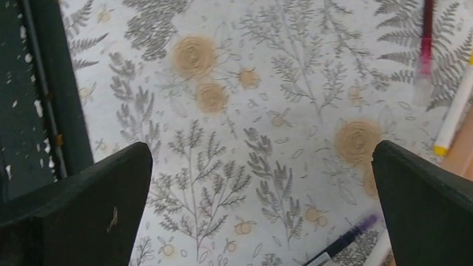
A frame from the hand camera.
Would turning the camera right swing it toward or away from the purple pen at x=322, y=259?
Toward
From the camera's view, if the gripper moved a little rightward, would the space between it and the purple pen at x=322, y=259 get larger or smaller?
Smaller
